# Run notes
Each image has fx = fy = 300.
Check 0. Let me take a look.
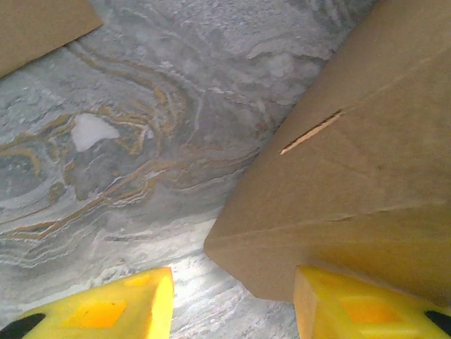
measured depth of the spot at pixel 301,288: 84 mm.
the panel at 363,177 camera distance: 73 mm.
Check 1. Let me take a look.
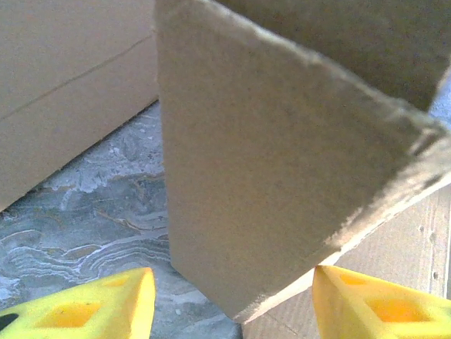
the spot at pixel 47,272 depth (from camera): 143 mm.
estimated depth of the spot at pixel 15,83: 167 mm.
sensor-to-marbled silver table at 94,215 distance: 161 mm.
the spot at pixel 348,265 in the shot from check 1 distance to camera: 197 mm.
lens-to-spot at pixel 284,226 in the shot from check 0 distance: 91 mm.
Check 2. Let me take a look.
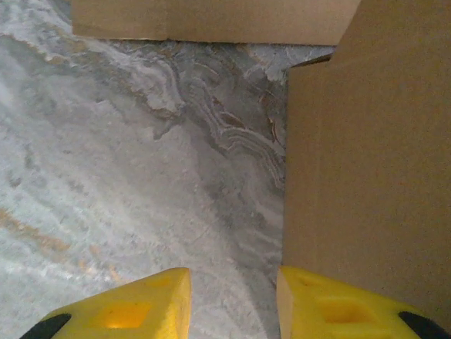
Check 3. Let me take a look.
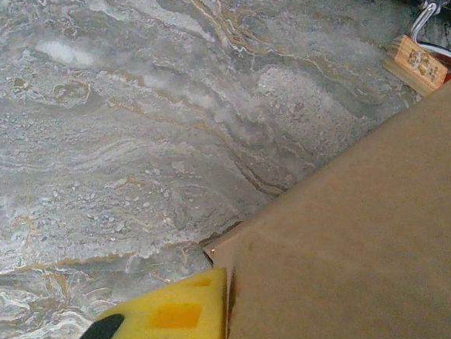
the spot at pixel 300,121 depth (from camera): 249 mm.
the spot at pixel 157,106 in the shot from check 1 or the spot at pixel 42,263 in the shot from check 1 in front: The spot at pixel 42,263 in the shot from check 1.
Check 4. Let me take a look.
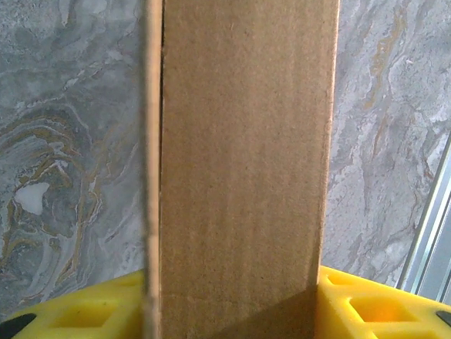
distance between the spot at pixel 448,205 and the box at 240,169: 274 mm.
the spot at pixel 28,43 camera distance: 182 mm.
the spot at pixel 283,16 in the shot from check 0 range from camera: 220 mm.
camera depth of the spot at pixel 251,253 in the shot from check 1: 89 mm.
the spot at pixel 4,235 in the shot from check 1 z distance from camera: 144 mm.
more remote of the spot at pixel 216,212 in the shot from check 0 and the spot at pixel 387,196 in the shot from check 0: The spot at pixel 216,212 in the shot from check 0.
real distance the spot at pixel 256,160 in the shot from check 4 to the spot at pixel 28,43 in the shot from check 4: 187 mm.
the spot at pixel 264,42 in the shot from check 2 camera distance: 159 mm.
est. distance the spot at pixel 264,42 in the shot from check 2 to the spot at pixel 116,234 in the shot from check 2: 124 mm.
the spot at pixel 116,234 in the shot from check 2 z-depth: 151 mm.
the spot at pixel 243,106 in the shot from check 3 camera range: 234 mm.
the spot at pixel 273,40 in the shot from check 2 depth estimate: 161 mm.
